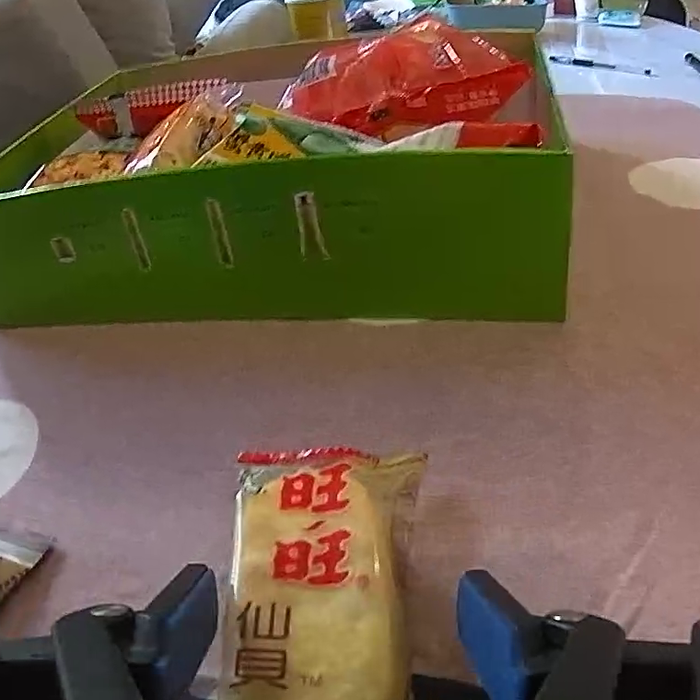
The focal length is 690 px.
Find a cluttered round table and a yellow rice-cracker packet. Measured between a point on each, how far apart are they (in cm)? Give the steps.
Cluttered round table: at (634, 54), depth ≈ 82.5 cm
Yellow rice-cracker packet: at (320, 598), depth ≈ 12.5 cm
Gap in the image plane ≈ 70.7 cm
Depth gap = 82.5 - 12.5 = 70.0 cm
Distance = sqrt(gap in the image plane^2 + depth gap^2) = sqrt(70.7^2 + 70.0^2) = 99.5 cm
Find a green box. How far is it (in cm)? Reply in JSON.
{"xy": [256, 257], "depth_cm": 25.3}
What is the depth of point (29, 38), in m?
0.475
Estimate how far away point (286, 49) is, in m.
0.377
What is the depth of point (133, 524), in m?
0.206
